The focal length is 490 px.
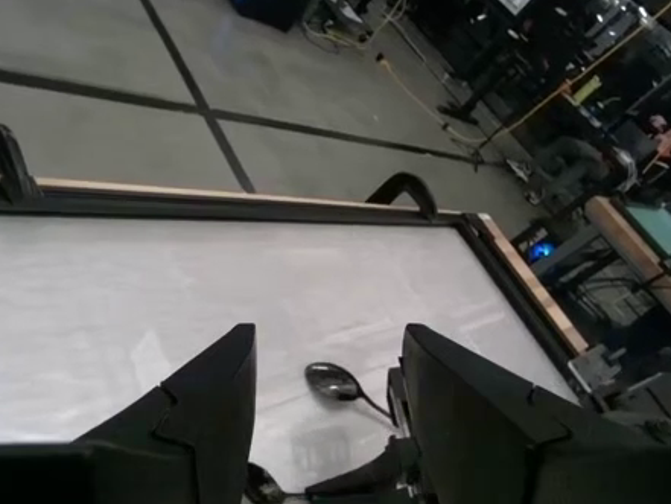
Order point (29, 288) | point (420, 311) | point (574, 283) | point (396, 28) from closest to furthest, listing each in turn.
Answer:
point (29, 288), point (420, 311), point (574, 283), point (396, 28)

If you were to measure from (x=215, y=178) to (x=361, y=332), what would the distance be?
159.5cm

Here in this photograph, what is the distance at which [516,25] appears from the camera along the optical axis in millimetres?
4240

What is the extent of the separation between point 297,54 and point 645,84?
2.531 m

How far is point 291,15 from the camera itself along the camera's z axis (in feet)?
11.443

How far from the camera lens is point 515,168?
183.72 inches

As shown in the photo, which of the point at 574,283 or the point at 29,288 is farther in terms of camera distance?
the point at 574,283

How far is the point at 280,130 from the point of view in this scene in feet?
8.553

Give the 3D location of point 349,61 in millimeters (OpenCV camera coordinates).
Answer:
(98, -1540, 4044)

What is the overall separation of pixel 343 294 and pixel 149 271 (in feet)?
0.747

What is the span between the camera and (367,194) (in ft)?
9.059

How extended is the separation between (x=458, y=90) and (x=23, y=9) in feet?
13.811

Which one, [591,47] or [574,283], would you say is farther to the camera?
[591,47]

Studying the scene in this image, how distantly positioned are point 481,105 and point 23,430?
207.99 inches

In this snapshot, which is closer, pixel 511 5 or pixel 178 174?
pixel 178 174

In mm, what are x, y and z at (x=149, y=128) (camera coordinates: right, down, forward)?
(-752, -498, 1930)

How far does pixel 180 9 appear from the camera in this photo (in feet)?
9.167

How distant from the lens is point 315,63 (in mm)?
3566

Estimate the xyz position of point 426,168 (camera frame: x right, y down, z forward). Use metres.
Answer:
(0.634, -0.593, 3.595)

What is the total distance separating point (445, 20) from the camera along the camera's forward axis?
5262 mm

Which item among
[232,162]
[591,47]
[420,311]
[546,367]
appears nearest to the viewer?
[420,311]

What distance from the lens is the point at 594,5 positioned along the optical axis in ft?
13.023

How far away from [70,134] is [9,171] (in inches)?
58.74
